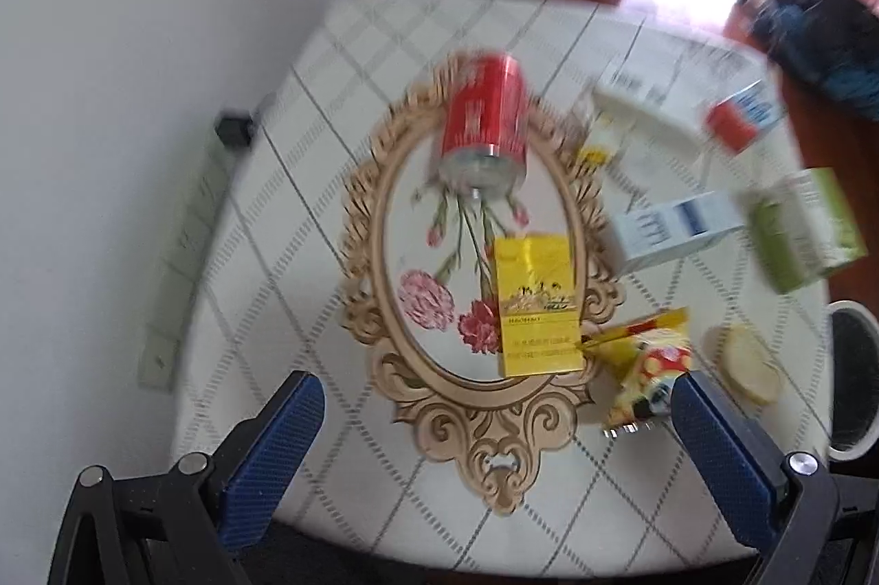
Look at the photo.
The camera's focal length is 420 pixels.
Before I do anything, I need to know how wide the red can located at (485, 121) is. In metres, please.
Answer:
Looks like 0.060 m.
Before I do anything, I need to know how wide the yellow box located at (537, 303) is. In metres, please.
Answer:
Looks like 0.055 m.
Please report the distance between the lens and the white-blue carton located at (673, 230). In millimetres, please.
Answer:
Somewhere near 287 mm.
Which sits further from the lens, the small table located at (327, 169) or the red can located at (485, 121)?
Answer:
The small table is more distant.
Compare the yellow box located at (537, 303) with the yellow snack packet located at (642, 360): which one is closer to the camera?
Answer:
The yellow snack packet is closest.
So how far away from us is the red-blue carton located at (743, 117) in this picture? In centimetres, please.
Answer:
Approximately 33.7 cm.
